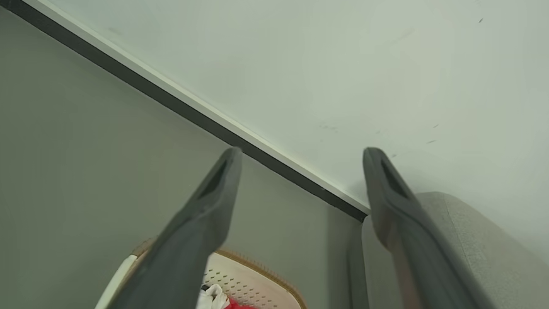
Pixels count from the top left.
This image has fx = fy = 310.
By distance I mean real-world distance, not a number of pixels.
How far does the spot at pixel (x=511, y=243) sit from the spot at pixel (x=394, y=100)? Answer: Roughly 43.8cm.
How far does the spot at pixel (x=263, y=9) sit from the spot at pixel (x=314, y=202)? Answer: Roughly 53.0cm.
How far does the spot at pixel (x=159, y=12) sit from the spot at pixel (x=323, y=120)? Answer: Roughly 40.9cm.
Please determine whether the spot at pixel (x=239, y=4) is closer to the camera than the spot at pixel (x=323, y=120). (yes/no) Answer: Yes.
